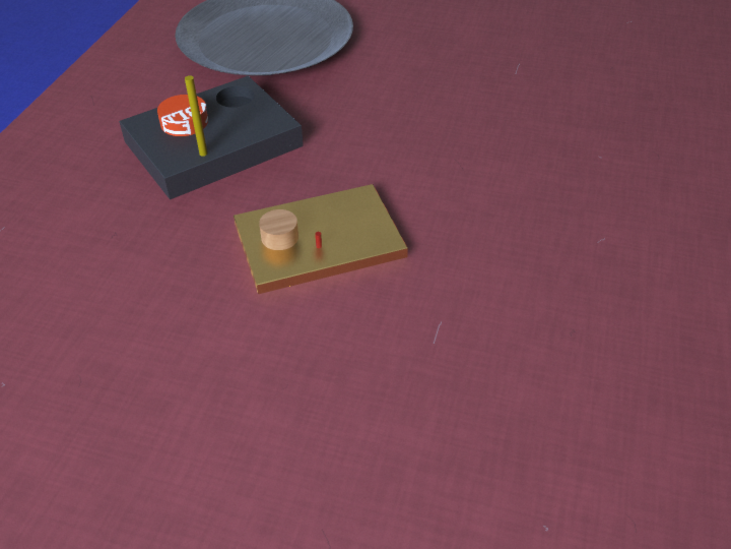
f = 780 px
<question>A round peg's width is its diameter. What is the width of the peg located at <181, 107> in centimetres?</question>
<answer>4</answer>
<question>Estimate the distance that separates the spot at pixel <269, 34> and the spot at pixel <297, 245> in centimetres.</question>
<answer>30</answer>
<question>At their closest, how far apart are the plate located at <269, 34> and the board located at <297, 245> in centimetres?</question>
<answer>17</answer>
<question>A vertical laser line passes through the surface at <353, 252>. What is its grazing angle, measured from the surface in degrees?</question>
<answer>90</answer>
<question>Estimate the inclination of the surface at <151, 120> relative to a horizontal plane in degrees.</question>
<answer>0</answer>
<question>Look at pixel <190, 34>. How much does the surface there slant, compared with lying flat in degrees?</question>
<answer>24</answer>
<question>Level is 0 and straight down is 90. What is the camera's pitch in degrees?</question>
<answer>46</answer>
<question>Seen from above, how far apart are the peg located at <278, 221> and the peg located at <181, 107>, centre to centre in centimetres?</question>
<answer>15</answer>
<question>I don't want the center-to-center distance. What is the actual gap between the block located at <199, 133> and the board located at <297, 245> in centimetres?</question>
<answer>5</answer>
